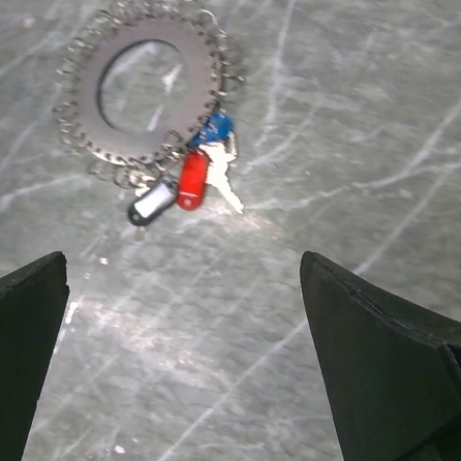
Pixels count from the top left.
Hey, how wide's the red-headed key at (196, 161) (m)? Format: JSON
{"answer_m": 0.020}
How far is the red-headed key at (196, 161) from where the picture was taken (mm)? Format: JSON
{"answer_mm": 316}
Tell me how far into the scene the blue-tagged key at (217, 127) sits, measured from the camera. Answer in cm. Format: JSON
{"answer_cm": 31.5}
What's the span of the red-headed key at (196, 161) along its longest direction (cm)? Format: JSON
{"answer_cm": 4.6}
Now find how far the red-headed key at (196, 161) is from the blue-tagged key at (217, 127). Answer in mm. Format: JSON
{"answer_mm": 31}
